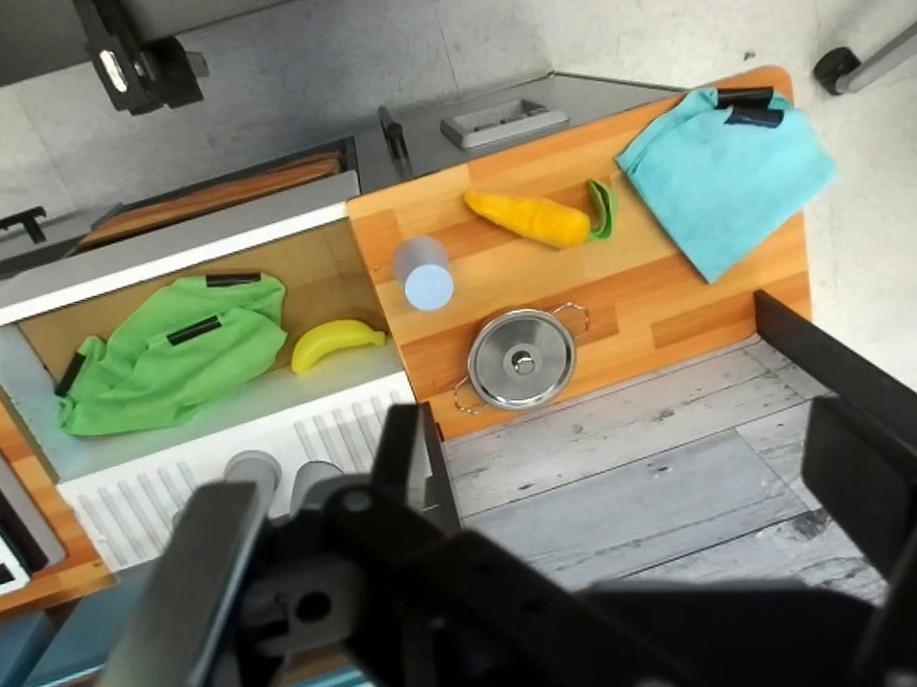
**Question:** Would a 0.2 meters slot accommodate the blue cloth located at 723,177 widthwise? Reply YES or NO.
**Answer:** YES

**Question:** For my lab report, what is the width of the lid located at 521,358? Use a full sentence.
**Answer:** The real-world width of the lid located at 521,358 is close to 0.098 meters.

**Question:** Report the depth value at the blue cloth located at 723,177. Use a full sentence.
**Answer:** The blue cloth located at 723,177 appears at a camera distance of 0.615 meters.

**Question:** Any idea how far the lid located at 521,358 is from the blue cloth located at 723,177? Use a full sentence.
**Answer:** The segment joining the lid located at 521,358 and the blue cloth located at 723,177 has a length of 0.239 meters.

